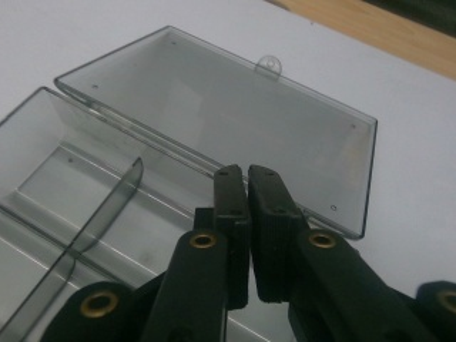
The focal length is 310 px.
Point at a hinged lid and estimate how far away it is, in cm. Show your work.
Location: (211, 104)
Edges: (107, 54), (370, 174)
Apparent span = √((370 − 107)² + (174 − 54)²) = 289 px
Physical span ≈ 21.4 cm
Depth = focal length × physical span / apparent span = 310 × 21.4 / 289 = 23.0 cm
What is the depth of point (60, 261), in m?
0.15
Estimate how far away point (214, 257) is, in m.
0.07
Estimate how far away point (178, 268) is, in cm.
6.2
